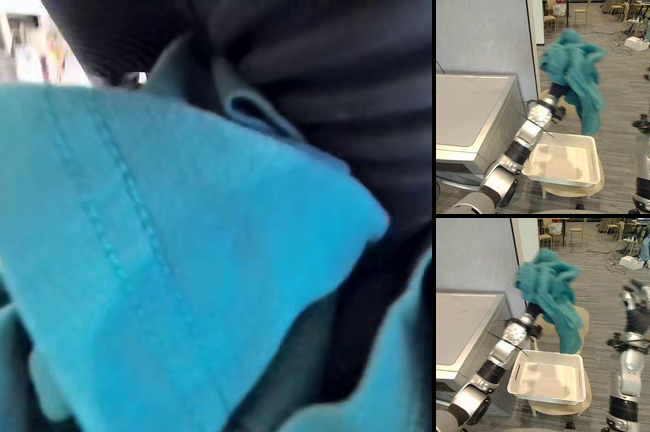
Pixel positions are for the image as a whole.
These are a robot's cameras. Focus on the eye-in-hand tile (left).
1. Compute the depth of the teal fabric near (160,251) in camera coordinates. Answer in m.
0.062m, roughly.
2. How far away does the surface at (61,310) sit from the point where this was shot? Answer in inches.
The camera is 2.2in from the surface at (61,310).
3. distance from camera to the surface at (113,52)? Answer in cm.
It's about 9.4cm away.
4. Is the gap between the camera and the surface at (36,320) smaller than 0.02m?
No
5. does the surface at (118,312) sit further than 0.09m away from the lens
No
